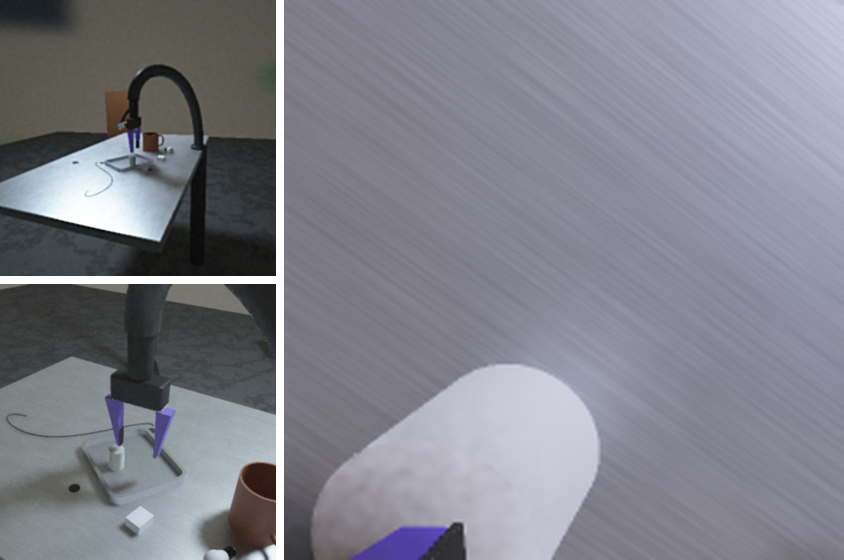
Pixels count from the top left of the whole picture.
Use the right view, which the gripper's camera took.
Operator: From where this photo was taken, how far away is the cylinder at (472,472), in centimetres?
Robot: 12.5
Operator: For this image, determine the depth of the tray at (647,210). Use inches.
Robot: 6.2
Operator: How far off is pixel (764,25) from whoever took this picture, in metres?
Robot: 0.149
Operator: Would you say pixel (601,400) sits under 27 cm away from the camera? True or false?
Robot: true
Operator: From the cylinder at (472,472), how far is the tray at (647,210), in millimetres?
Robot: 56
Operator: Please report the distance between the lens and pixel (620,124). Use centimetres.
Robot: 15.7
